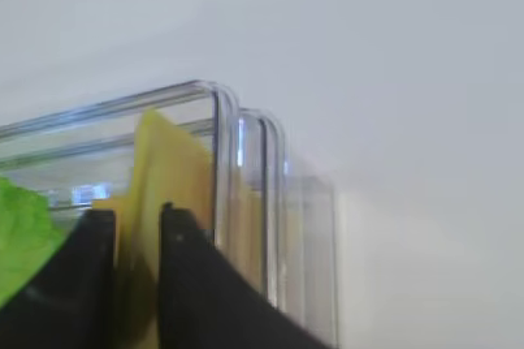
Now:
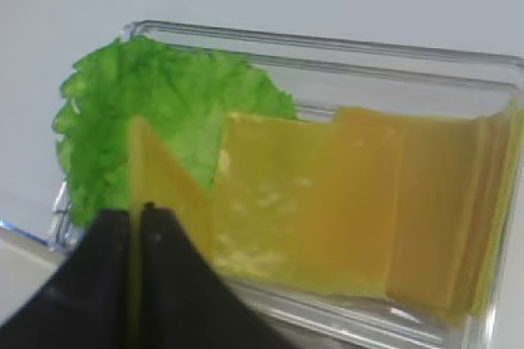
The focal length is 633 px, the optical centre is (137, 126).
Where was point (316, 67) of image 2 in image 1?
[37, 158]
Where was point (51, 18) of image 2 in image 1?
out of view
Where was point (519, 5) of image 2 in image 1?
out of view
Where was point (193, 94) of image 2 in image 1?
out of view
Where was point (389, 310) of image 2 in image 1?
out of view
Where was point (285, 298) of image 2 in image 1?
out of view
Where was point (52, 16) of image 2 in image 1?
out of view
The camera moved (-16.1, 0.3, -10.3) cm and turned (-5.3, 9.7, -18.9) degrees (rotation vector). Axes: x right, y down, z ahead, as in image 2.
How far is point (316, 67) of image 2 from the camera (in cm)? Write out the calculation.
Match in image 1: (37, 158)
Lens distortion: small
Corrected for the turn = (37, 158) rotated by (5.3, -9.7, 18.9) degrees = (-71, 47)
Parallax in x = -71 - 316 = -387 px
Pixels from centre = -71 - 137 = -208 px
Depth = (focal length · move right - pixels from centre · move ahead) / parallax = (633 · (-16.1) - (-208) · (-10.3)) / (-387) = (-10191.3 - 2142.4) / (-387) = -12333.7 / (-387) = 31.9 cm
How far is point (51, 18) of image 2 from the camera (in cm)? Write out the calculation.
Match in image 1: out of view, so can't triangulate
Depth by eye ≈ 48.3 cm
